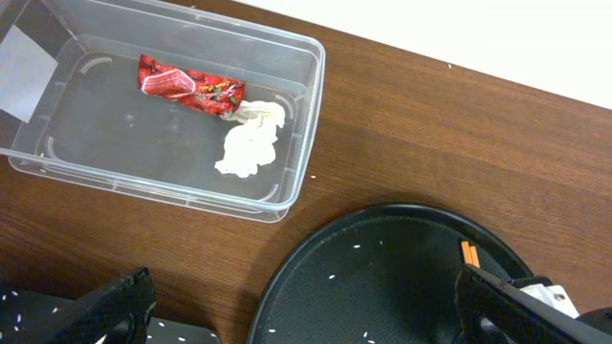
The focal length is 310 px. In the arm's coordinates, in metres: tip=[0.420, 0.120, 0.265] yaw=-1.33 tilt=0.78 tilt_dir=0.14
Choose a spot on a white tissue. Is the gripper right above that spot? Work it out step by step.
White tissue: pixel (260, 115)
Where the gripper would land: (281, 276)
Error right in the picture ≈ -0.032 m
Error up in the picture ≈ 0.183 m
Picture right, in the arm's axes = (cos(yaw), sin(yaw)) = (cos(-1.33), sin(-1.33)) = (0.238, -0.971)
Picture up, in the arm's axes = (-sin(yaw), cos(yaw)) = (0.971, 0.238)
Move = error right * picture right + error up * picture up = -0.032 * (0.238, -0.971) + 0.183 * (0.971, 0.238) = (0.170, 0.075) m
Goal = tip + move = (0.420, 0.120) + (0.170, 0.075) = (0.590, 0.195) m
Distance to move = sqrt(0.170^2 + 0.075^2) = 0.186 m
Lined up (within 0.02 m)? 0.186 >= 0.02, so no
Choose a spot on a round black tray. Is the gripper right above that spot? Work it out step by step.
Round black tray: pixel (360, 290)
Where the gripper would land: (281, 276)
Error right in the picture ≈ 0.091 m
Error up in the picture ≈ -0.015 m
Picture right, in the arm's axes = (cos(yaw), sin(yaw)) = (cos(-1.33), sin(-1.33)) = (0.238, -0.971)
Picture up, in the arm's axes = (-sin(yaw), cos(yaw)) = (0.971, 0.238)
Move = error right * picture right + error up * picture up = 0.091 * (0.238, -0.971) + (-0.015) * (0.971, 0.238) = (0.007, -0.092) m
Goal = tip + move = (0.420, 0.120) + (0.007, -0.092) = (0.427, 0.028) m
Distance to move = sqrt(0.007^2 + (-0.092)^2) = 0.092 m
Lined up (within 0.02 m)? 0.092 >= 0.02, so no
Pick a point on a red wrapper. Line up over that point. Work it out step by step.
Red wrapper: pixel (211, 94)
Where the gripper would land: (281, 276)
Error right in the picture ≈ -0.093 m
Error up in the picture ≈ 0.211 m
Picture right, in the arm's axes = (cos(yaw), sin(yaw)) = (cos(-1.33), sin(-1.33)) = (0.238, -0.971)
Picture up, in the arm's axes = (-sin(yaw), cos(yaw)) = (0.971, 0.238)
Move = error right * picture right + error up * picture up = -0.093 * (0.238, -0.971) + 0.211 * (0.971, 0.238) = (0.183, 0.141) m
Goal = tip + move = (0.420, 0.120) + (0.183, 0.141) = (0.603, 0.261) m
Distance to move = sqrt(0.183^2 + 0.141^2) = 0.231 m
Lined up already (within 0.02 m)? 0.231 >= 0.02, so no
